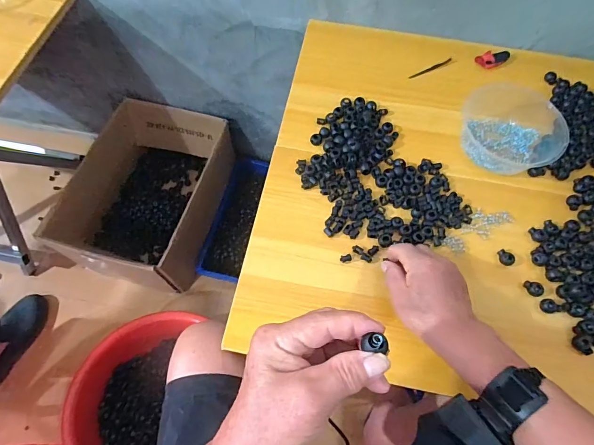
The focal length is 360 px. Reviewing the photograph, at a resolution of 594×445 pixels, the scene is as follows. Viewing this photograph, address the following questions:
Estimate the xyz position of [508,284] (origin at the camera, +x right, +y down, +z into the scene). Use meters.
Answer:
(0.268, 0.079, 0.455)

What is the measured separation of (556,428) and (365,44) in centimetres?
59.4

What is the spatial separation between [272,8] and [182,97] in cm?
38.6

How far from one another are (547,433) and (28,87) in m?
1.355

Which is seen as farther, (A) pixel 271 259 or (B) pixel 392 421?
(B) pixel 392 421

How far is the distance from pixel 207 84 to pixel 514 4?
63.6 centimetres

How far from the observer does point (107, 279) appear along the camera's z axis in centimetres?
101.5

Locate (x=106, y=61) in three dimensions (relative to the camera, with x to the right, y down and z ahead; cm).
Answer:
(-46.9, -39.5, 88.1)

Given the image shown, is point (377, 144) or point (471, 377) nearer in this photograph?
point (471, 377)

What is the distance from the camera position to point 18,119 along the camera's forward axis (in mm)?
1166

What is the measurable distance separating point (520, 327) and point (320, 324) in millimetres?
348

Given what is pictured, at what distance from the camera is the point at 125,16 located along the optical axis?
2.464 feet

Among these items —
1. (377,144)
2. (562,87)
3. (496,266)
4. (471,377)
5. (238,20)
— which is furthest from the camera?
(238,20)

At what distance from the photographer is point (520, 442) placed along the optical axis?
30.8cm

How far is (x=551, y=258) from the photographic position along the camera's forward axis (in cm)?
45.8

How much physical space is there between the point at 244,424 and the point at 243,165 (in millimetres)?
859

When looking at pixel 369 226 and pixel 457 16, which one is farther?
pixel 457 16

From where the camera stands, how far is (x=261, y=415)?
0.215 m

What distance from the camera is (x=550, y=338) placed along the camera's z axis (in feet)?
1.449

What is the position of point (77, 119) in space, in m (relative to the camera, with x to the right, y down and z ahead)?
(-0.726, -0.340, 1.183)

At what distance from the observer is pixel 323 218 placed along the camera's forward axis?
485mm

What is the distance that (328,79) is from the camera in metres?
0.606

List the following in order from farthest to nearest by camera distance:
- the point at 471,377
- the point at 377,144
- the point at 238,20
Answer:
the point at 238,20 → the point at 377,144 → the point at 471,377
